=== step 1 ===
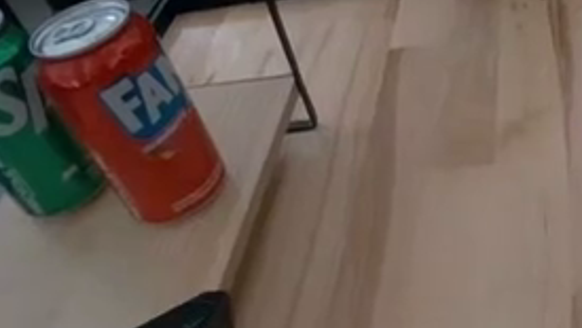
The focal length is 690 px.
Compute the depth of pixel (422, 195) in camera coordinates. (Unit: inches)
17 inches

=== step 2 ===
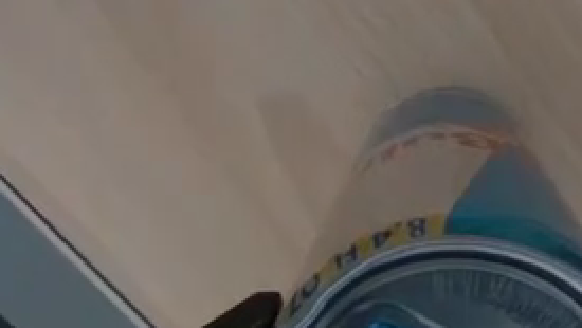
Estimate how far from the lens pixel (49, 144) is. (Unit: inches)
10 inches

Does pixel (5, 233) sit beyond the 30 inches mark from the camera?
Yes

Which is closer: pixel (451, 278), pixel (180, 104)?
Pixel (451, 278)

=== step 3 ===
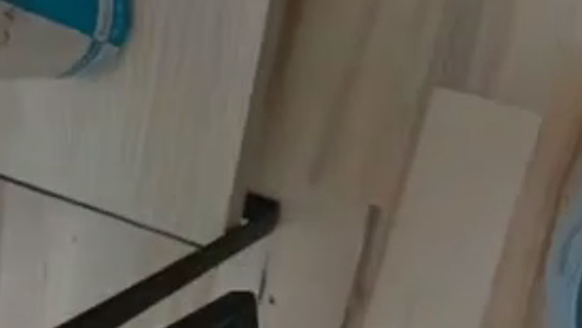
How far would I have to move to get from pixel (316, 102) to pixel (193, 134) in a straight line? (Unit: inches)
2 inches

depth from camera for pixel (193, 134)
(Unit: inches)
10 inches

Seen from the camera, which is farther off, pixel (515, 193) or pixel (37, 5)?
Pixel (515, 193)

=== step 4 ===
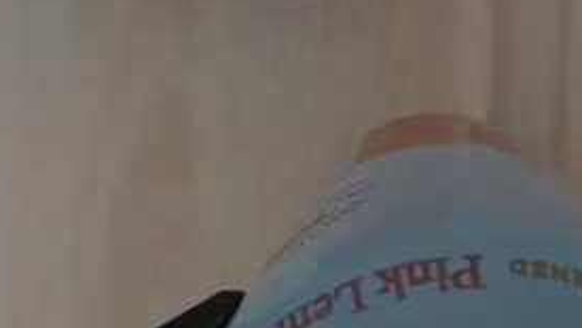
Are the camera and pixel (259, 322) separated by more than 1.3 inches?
Yes

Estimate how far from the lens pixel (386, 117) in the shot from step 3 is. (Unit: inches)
10 inches

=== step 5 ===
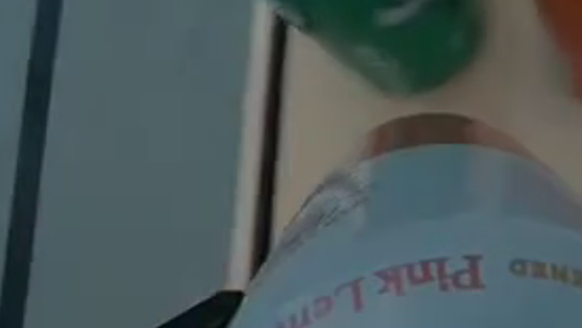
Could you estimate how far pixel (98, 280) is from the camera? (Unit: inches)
54 inches

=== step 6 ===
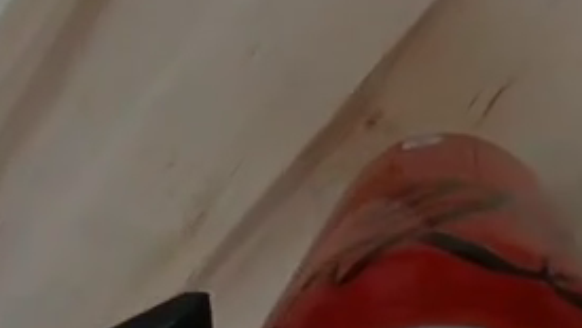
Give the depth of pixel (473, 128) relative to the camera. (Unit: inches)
8 inches

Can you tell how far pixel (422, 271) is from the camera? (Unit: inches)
4 inches

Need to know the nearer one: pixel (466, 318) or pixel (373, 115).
Pixel (466, 318)

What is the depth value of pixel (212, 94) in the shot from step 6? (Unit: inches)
8 inches

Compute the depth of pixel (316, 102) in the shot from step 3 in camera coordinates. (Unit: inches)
11 inches

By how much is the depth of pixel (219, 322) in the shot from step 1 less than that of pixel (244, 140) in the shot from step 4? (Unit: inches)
5 inches

